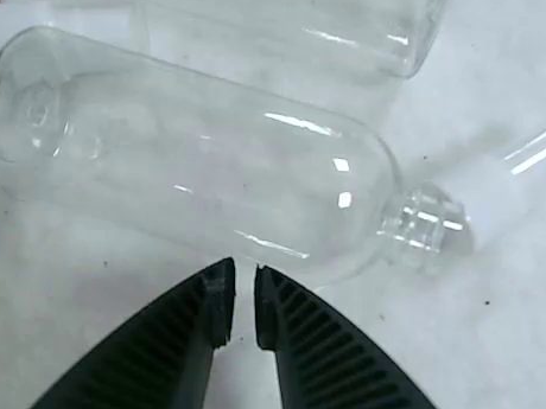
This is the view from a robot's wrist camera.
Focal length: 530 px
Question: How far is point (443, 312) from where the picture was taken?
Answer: 0.149 meters

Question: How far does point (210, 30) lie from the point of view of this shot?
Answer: 0.173 meters

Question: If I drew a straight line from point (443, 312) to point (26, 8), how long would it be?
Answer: 0.143 meters

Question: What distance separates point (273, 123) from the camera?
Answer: 0.164 meters

